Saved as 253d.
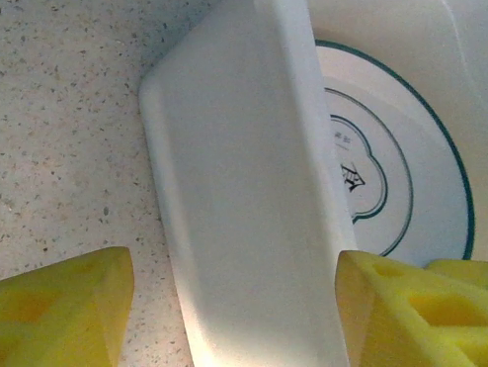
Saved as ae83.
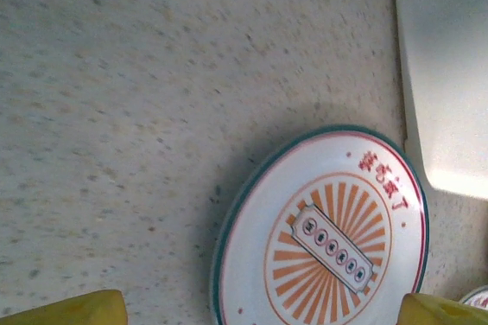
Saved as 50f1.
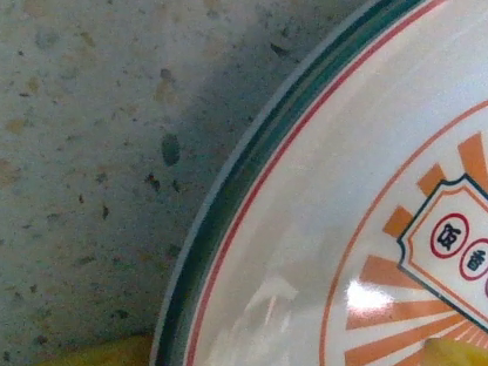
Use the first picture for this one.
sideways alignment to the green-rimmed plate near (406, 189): Right: 0.113m.
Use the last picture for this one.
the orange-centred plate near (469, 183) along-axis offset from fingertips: 0.027m.
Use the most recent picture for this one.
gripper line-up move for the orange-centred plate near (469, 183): Right: 0.041m; up: 0.028m.
